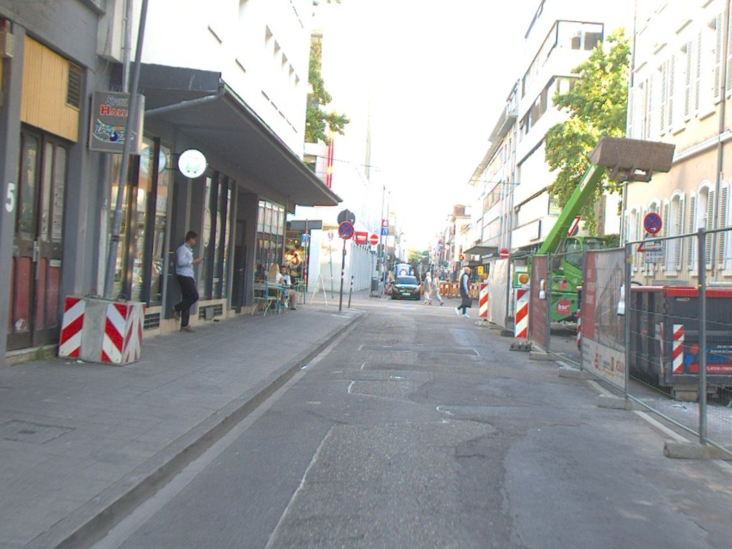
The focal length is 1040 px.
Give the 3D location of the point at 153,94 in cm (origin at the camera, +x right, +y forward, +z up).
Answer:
(-302, 1510, 244)

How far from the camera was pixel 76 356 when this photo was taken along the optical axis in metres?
13.3

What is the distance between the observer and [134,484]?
23.3 ft

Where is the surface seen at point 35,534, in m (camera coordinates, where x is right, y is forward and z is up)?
(-1.77, 5.73, -1.33)

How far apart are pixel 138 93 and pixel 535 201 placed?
5398cm

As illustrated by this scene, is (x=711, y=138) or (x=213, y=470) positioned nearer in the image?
(x=213, y=470)

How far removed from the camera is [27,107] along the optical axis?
1209 cm

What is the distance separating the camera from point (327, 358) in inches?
733

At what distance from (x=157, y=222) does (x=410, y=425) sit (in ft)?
28.9

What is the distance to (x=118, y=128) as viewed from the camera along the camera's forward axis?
46.1ft

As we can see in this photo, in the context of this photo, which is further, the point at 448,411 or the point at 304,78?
the point at 304,78

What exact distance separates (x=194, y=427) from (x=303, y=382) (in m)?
5.20

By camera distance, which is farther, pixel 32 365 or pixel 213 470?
pixel 32 365

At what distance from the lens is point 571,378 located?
1624cm

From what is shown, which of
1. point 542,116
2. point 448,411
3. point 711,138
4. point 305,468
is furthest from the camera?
point 542,116

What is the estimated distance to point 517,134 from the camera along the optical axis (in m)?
78.3

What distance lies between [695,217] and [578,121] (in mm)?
26293

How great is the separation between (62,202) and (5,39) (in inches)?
115

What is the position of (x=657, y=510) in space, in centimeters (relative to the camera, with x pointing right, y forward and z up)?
(198, 693, -153)

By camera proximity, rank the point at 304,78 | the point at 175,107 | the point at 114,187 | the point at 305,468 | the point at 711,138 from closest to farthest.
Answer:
the point at 305,468 < the point at 114,187 < the point at 175,107 < the point at 711,138 < the point at 304,78

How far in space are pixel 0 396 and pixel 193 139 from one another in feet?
35.0

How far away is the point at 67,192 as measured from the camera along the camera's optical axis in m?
13.8

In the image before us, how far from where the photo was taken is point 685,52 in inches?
1148
